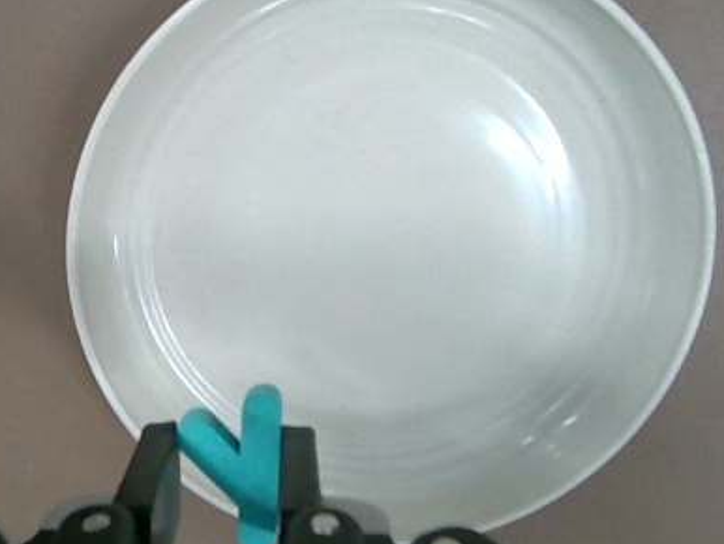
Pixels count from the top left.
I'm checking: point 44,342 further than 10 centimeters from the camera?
yes

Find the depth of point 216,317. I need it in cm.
It's about 24.4 centimeters away.

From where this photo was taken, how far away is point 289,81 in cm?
Maybe 22.1 centimeters.

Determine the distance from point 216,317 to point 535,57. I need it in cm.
Roughly 13.2 centimeters.

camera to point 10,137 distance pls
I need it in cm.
Somewhere near 22.2 centimeters.

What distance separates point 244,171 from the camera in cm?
22.9 centimeters, roughly.

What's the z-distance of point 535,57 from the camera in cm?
Roughly 22.4 centimeters from the viewpoint.

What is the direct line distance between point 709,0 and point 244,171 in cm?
15.7 centimeters

